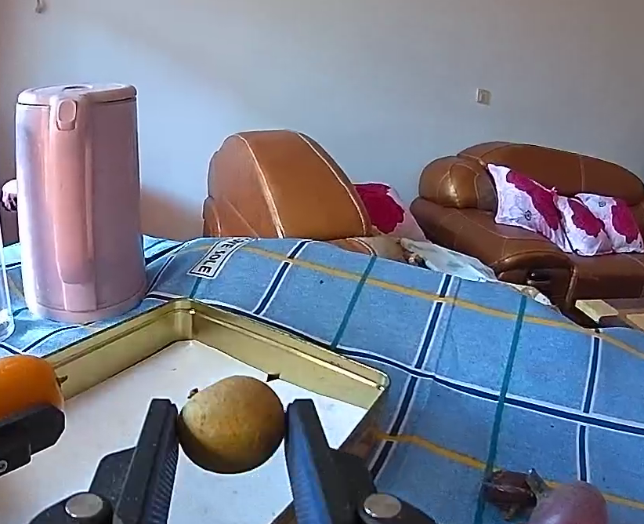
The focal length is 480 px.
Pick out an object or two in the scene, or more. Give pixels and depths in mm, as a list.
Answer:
- purple fruit (568,517): 212 mm
- small yellow-brown pear (233,423): 106 mm

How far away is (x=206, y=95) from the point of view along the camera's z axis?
233.9 cm

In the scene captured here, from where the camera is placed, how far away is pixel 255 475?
10.67 inches

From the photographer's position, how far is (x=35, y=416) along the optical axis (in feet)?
0.48

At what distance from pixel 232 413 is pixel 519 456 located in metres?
0.29

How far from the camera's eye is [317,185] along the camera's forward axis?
1380 millimetres

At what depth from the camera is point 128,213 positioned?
443mm

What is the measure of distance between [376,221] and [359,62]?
1.02m

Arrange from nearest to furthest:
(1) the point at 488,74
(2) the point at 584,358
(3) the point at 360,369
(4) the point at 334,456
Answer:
(4) the point at 334,456 → (3) the point at 360,369 → (2) the point at 584,358 → (1) the point at 488,74

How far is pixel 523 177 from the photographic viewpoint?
7.969 feet

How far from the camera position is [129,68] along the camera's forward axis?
2179mm

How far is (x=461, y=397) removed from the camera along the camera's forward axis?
0.37 metres

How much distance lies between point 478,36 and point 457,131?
0.62m

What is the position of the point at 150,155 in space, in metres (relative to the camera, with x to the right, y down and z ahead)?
(-0.880, -0.568, 2.368)

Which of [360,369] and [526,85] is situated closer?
[360,369]

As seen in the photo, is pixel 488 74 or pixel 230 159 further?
pixel 488 74

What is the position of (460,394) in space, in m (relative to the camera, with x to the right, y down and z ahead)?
(0.116, 0.106, 0.374)

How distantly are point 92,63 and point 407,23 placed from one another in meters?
1.73
